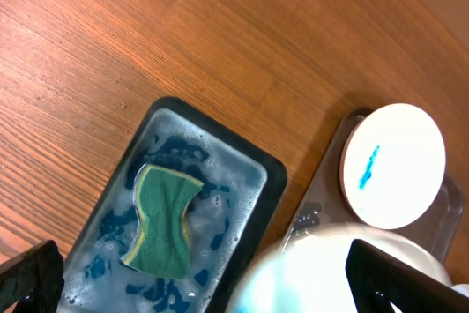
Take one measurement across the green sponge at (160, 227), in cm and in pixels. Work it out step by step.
Actual size ≈ 11.1 cm
Opposite edges: (152, 275), (171, 169)
Size in pixels = √((171 - 152)² + (275 - 169)²) = 108 px
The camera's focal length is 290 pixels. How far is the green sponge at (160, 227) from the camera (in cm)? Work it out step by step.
Depth = focal length · actual size / size in pixels = 290 · 11.1 / 108 = 29.8 cm
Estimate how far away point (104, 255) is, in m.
0.32
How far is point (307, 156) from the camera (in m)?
0.40
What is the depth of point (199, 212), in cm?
35.1
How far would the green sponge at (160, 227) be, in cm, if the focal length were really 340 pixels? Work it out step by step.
Depth = focal length · actual size / size in pixels = 340 · 11.1 / 108 = 34.9 cm
